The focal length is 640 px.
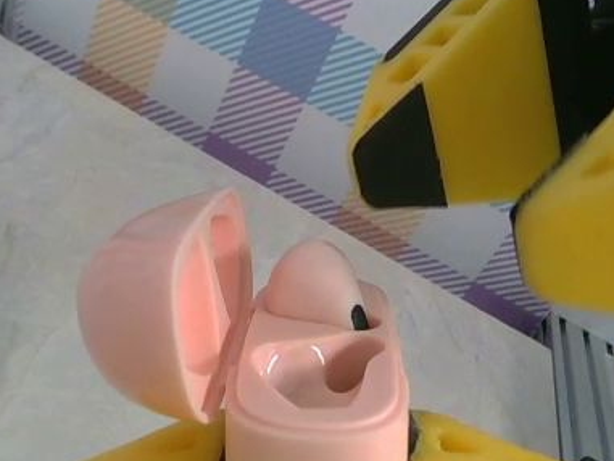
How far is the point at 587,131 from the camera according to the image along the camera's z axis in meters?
0.155

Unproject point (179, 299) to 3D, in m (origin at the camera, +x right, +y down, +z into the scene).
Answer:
(-0.013, 0.007, 0.065)

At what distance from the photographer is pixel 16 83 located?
0.617 metres

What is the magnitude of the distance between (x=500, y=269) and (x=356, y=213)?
0.567 feet

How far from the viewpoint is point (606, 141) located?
0.084 meters

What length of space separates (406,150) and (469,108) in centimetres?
1.8

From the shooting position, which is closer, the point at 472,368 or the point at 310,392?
the point at 310,392

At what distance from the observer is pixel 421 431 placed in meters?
0.082

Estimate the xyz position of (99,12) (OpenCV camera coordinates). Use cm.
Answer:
(-23.8, -25.1, 71.8)

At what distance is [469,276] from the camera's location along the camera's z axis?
722 millimetres

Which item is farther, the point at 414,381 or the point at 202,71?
the point at 202,71

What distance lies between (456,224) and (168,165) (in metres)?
0.318

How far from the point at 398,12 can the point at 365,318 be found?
592 millimetres

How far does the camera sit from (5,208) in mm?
472

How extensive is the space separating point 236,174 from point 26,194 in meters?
0.220

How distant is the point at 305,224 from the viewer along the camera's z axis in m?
0.637

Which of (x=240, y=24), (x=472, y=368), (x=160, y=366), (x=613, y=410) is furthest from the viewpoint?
(x=240, y=24)

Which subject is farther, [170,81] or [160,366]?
[170,81]

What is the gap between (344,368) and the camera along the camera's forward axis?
0.079 meters

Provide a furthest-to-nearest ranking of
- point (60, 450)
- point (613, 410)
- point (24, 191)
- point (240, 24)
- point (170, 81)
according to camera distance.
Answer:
point (170, 81)
point (240, 24)
point (613, 410)
point (24, 191)
point (60, 450)

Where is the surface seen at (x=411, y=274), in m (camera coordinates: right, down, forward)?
(0.107, 0.045, 0.646)

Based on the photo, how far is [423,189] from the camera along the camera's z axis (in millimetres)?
138

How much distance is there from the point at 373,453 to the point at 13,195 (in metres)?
0.487
